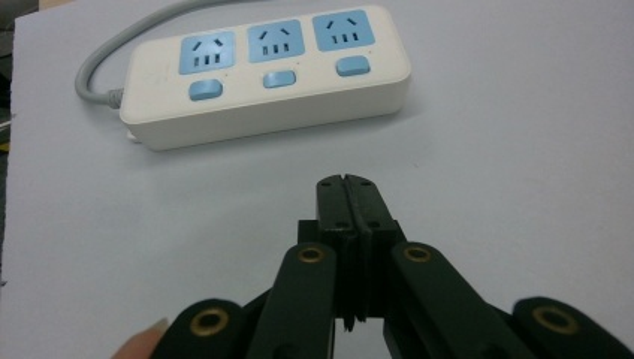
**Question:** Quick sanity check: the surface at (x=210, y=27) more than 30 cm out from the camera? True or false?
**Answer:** False

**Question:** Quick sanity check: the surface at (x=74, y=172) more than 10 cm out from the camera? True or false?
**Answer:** True

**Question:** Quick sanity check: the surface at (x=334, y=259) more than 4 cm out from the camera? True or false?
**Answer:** True

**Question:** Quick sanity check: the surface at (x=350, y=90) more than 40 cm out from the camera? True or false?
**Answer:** False

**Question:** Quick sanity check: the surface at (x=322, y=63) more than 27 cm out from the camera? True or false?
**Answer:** False

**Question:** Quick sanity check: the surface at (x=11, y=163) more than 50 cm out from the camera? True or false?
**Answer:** False

